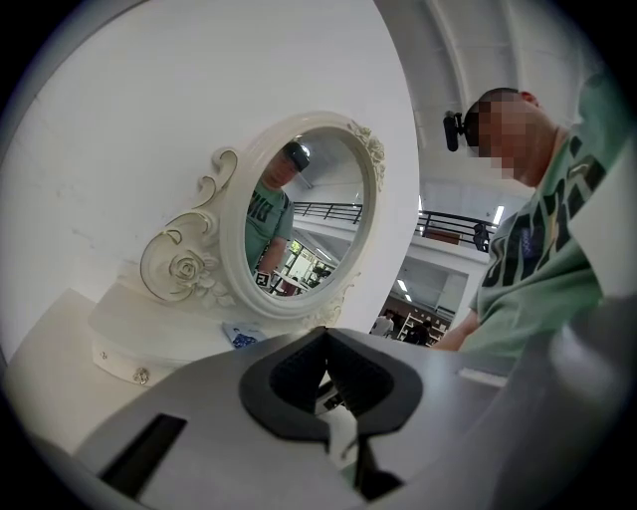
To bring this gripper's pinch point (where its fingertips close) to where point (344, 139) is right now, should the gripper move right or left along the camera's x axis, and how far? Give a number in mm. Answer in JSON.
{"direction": "right", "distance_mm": 73}

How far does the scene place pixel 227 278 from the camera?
0.939 ft

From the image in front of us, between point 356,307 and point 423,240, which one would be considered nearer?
point 356,307

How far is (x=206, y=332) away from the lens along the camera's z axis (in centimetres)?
23.6

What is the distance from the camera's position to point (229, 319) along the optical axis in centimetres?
31.6

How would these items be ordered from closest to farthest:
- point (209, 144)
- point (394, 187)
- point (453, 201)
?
point (209, 144) → point (394, 187) → point (453, 201)

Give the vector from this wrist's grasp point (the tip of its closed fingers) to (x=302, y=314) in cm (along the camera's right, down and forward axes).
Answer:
(-6.8, 14.2, 35.4)

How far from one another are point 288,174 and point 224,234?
216 millimetres

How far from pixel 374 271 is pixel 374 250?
141 millimetres

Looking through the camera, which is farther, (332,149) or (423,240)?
(423,240)

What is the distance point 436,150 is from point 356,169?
501.7cm

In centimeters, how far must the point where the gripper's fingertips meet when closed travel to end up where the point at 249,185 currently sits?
28.3

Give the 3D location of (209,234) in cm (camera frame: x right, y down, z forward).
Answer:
(-20.9, -3.6, 24.4)

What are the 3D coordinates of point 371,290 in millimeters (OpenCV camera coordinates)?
(300, 215, 845)

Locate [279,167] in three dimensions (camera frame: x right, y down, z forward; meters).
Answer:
(-0.099, -0.206, 0.323)

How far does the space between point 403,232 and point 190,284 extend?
1.198 metres

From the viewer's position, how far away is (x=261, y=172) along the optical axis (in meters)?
0.271

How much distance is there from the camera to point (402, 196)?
2.766 ft

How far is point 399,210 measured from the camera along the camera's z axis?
85.3cm

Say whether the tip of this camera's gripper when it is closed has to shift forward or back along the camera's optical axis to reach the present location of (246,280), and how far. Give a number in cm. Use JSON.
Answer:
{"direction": "forward", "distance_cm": 20.1}

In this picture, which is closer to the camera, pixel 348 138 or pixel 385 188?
pixel 348 138

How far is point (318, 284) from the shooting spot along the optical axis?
546mm

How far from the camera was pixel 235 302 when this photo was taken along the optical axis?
31.6 cm

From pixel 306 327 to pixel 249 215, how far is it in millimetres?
422

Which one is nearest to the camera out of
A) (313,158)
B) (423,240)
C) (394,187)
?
(313,158)

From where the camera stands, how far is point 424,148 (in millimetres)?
3424

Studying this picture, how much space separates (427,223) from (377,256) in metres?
3.370
